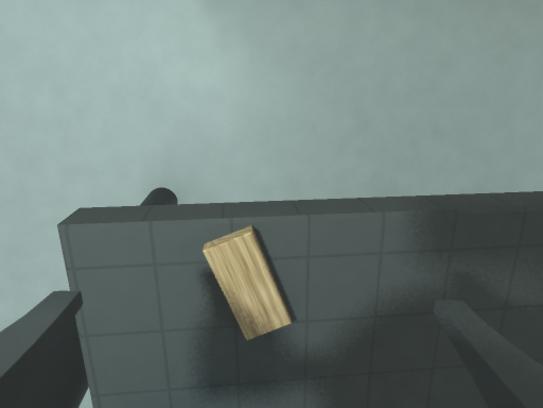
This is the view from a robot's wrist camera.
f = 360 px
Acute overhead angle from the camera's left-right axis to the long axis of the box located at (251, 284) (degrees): 69 degrees
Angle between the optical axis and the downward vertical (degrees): 18 degrees
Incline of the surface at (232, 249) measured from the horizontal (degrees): 0 degrees
